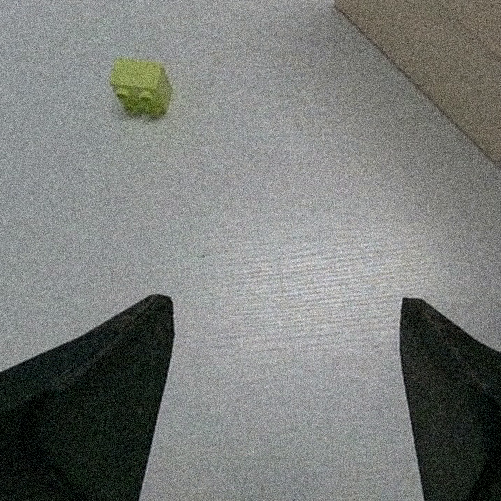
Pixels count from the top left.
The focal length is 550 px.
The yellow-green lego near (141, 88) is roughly 1.6 inches across.
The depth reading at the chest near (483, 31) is 11.6 inches.
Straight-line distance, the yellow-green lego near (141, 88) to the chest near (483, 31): 8.3 inches.
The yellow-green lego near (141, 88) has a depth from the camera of 14.0 inches.
